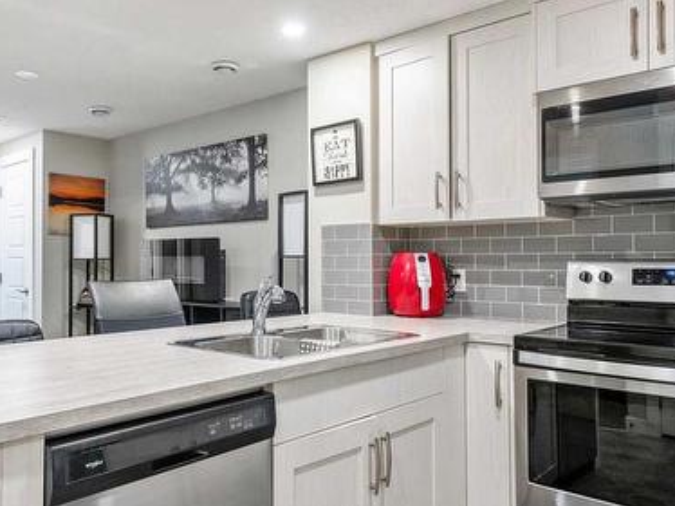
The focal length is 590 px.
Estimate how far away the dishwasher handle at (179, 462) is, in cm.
129.4
